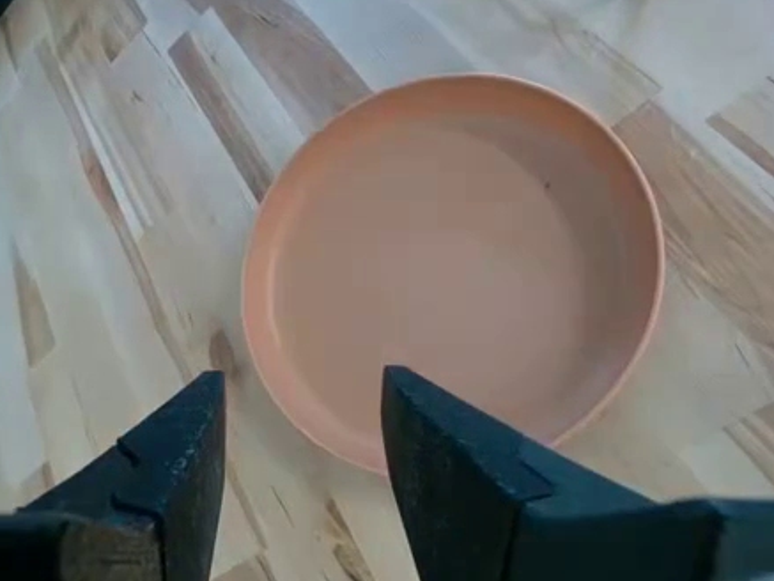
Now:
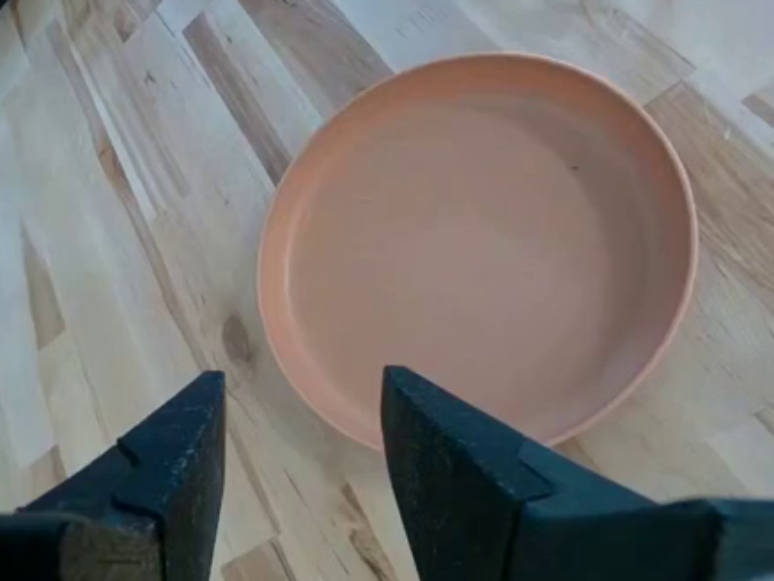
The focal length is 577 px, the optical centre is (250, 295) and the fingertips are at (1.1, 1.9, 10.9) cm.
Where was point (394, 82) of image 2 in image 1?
[373, 101]
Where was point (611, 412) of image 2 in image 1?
[587, 426]
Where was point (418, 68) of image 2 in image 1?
[397, 87]
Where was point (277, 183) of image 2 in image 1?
[260, 199]
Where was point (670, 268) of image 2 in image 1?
[639, 284]
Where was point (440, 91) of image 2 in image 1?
[418, 110]
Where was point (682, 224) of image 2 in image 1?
[649, 240]
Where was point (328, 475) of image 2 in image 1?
[313, 492]
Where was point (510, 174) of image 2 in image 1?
[487, 191]
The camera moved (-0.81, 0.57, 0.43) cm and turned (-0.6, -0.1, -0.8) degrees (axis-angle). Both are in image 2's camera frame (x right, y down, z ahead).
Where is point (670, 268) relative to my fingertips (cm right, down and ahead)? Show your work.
In image 1: (639, 284)
Lens distortion: small
With the camera's turn undone = (639, 284) rotated by (0.6, 0.1, 0.8) degrees = (641, 283)
Parallax in x = 641 − 670 = -29 px
Pixels from centre = 641 − 250 = 391 px
Depth = (focal length × move right − pixels from centre × move ahead) / parallax = (577 × (-0.81) − 391 × 0.43) / (-29) = (-467.37 − 168.13) / (-29) = -635.5 / (-29) = 21.9 cm
Right of the camera ≈ 16.1 cm
Down from the camera ≈ -1.1 cm
From the fingertips = (right, down, depth) − fingertips = (16.1, -1.1, 21.9) − (1.1, 1.9, 10.9) = (15.0, -3.0, 11.0) cm
Between the fingers? no
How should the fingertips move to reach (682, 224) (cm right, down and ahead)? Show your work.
In image 1: (649, 240)
Lens distortion: small
With the camera's turn undone = (649, 240) rotated by (0.6, 0.1, 0.8) degrees = (652, 239)
Parallax in x = 652 − 682 = -30 px
Pixels from centre = 652 − 250 = 402 px
Depth = (focal length × move right − pixels from centre × move ahead) / parallax = (577 × (-0.81) − 402 × 0.43) / (-30) = (-467.37 − 172.86) / (-30) = -640.23 / (-30) = 21.3 cm
Right of the camera ≈ 16.2 cm
Down from the camera ≈ -2.7 cm
From the fingertips = (right, down, depth) − fingertips = (16.2, -2.7, 21.3) − (1.1, 1.9, 10.9) = (15.1, -4.6, 10.4) cm
Between the fingers? no
